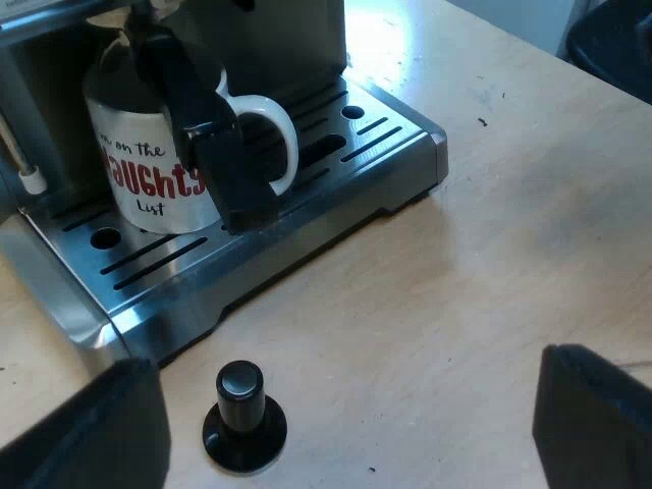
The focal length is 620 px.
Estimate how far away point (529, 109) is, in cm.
61.1
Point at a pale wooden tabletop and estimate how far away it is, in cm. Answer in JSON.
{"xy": [489, 266], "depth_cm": 47.3}
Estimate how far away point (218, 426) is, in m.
0.36
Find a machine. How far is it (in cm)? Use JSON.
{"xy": [335, 204], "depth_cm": 43.8}
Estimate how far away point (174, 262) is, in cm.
38.6
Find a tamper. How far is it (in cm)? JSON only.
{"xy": [242, 413], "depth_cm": 32.8}
